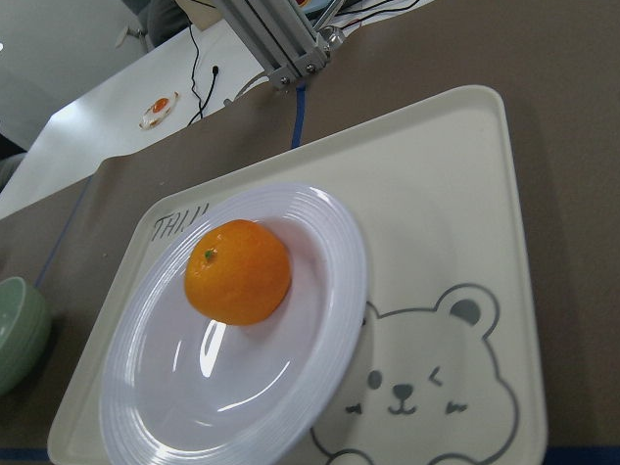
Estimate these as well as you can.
<question>Tell me how far into the scene pixel (186, 164) sits, measured from the camera.
[a] 95.7 centimetres
[b] 53.0 centimetres
[c] 173.1 centimetres</question>
<answer>b</answer>
<question>Tell me how far into the scene pixel (612, 331) sits, measured from the camera.
[a] 21.0 centimetres
[b] 11.4 centimetres</question>
<answer>a</answer>
<question>Tell me how far into the scene pixel (598, 324) sits, measured from the camera.
[a] 21.4 centimetres
[b] 12.5 centimetres</question>
<answer>a</answer>
<question>Tell me how far into the scene pixel (495, 99) sits, measured from the camera.
[a] 30.8 centimetres
[b] 57.2 centimetres</question>
<answer>a</answer>
<question>Tell me how far into the scene pixel (588, 57) sits, measured from the camera.
[a] 30.0 centimetres
[b] 58.8 centimetres</question>
<answer>a</answer>
<question>Tell me how far into the scene pixel (503, 335) sits, measured from the camera.
[a] 23.3 centimetres
[b] 16.5 centimetres</question>
<answer>a</answer>
<question>From the camera, how far is pixel (516, 426)?
[a] 20.8 centimetres
[b] 47.7 centimetres
[c] 31.5 centimetres</question>
<answer>a</answer>
